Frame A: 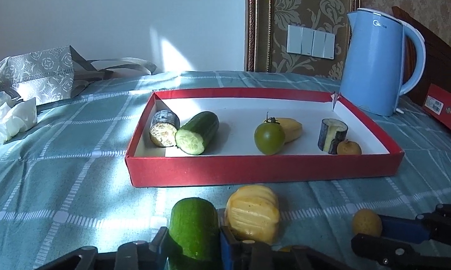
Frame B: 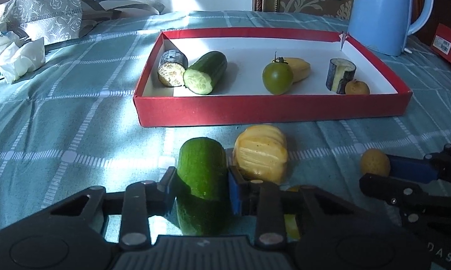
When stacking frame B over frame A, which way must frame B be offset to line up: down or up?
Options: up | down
down
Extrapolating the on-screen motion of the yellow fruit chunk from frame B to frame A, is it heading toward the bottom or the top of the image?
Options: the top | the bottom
the bottom
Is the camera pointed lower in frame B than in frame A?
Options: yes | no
yes
